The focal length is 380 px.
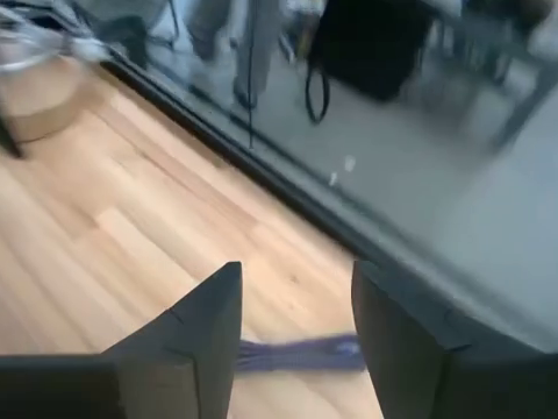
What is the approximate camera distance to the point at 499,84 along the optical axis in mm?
2742

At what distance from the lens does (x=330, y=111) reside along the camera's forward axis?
2.254 meters

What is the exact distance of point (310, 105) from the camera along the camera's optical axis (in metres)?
2.212

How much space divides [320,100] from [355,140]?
0.349 metres

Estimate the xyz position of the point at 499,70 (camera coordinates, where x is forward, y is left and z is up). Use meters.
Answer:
(2.548, -1.463, 0.923)

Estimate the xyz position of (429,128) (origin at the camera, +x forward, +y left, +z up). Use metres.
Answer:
(2.411, -0.948, 0.509)

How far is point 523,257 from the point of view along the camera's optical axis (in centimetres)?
182.0

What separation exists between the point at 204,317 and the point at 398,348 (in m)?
0.040

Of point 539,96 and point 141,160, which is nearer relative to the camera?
point 141,160

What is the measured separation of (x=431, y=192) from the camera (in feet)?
6.503

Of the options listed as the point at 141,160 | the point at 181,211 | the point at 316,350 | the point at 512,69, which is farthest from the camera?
the point at 512,69

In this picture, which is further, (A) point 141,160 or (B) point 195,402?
(A) point 141,160

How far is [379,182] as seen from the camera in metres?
1.923

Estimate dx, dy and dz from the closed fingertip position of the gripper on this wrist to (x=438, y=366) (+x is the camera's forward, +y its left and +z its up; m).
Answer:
(-0.045, -0.021, -0.008)

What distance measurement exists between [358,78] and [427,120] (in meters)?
0.526

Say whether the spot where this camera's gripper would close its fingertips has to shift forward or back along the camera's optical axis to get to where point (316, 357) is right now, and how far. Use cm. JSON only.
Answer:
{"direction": "forward", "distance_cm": 18.3}

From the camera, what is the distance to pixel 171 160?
1.347 feet

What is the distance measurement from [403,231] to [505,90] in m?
1.756

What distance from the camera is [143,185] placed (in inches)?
14.80

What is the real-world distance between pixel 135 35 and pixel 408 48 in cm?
200.2

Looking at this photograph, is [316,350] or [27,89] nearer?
[316,350]

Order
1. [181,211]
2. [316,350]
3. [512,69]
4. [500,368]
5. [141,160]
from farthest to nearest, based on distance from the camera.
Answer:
[512,69]
[141,160]
[181,211]
[316,350]
[500,368]

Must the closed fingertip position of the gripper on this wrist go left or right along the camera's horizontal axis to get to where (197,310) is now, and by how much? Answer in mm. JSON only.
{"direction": "left", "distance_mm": 22}

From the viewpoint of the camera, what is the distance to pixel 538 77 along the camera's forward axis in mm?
2538

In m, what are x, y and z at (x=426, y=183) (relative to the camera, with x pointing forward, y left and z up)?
(2.022, -0.776, 0.138)

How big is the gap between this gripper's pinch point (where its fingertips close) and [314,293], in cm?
24.1

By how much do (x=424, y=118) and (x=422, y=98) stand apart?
0.227 metres
